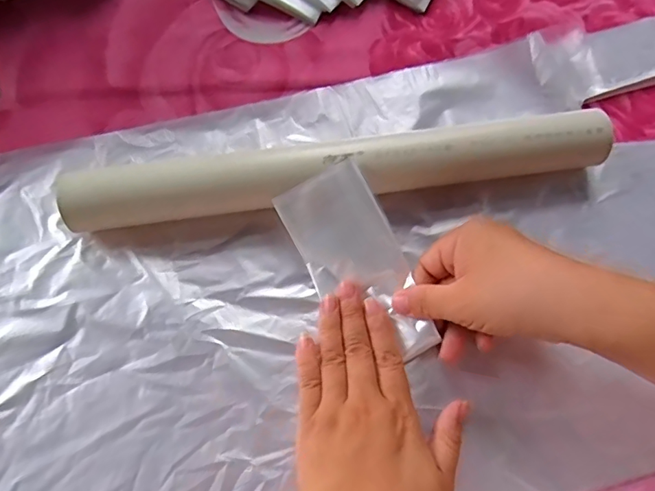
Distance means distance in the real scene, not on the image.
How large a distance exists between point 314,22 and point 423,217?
0.604ft

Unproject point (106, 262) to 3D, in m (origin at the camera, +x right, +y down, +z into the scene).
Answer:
(-0.146, 0.012, 0.320)

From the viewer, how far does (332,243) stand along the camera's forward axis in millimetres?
313

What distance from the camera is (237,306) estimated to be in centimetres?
31.6

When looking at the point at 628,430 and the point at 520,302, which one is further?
the point at 628,430

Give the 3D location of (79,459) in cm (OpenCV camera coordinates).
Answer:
(-14.6, 12.6, 28.6)

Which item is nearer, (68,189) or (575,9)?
(68,189)

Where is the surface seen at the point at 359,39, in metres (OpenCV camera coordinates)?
(0.025, -0.162, 0.382)

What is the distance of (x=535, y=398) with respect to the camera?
0.300 metres

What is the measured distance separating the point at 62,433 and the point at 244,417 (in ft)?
0.356

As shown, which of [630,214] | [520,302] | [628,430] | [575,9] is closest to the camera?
[520,302]

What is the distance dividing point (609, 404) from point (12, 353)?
372mm

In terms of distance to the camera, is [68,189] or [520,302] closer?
[520,302]

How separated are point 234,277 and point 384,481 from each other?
0.506 feet

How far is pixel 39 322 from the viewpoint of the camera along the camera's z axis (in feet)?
1.012

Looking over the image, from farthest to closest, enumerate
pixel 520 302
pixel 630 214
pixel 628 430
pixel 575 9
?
pixel 575 9
pixel 630 214
pixel 628 430
pixel 520 302

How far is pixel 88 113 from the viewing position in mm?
358

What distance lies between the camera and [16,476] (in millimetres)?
282

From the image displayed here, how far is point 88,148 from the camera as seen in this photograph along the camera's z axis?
34.7cm

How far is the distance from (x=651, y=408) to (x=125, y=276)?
338mm

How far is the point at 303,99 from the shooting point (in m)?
0.365

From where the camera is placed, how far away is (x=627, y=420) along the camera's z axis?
29.5 centimetres

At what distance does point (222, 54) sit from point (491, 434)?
33.0cm
